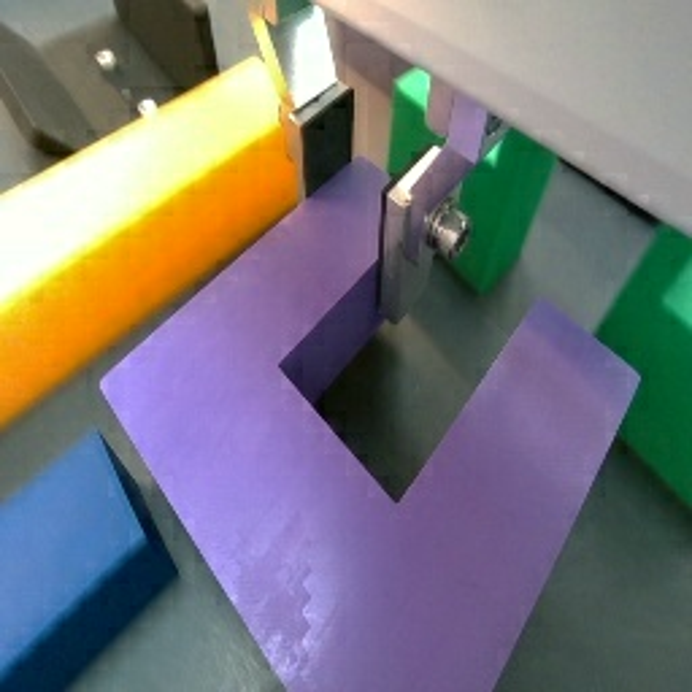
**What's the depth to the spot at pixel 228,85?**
0.181 m

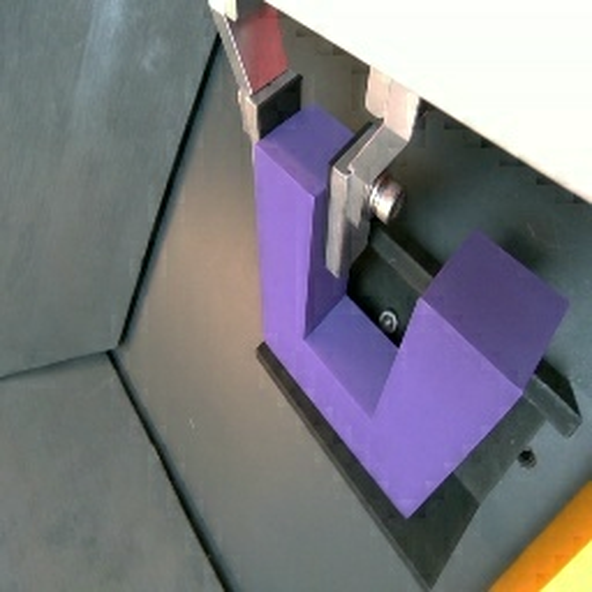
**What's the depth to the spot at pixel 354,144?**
0.119 m

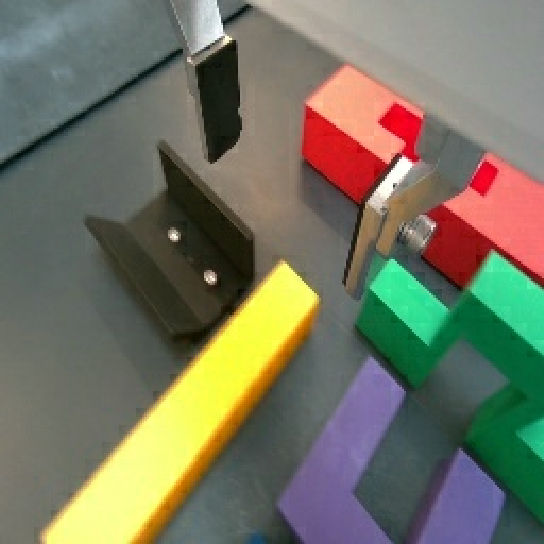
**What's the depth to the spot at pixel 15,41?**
0.353 m

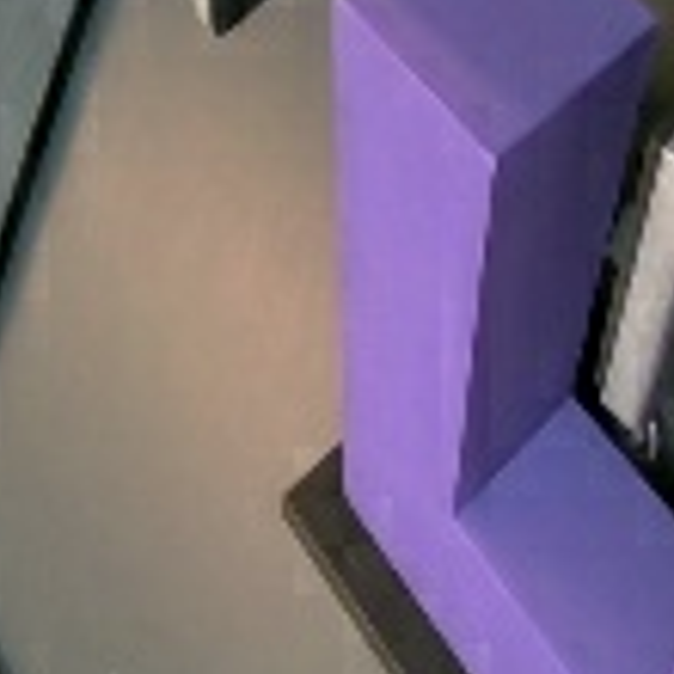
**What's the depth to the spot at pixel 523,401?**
0.156 m

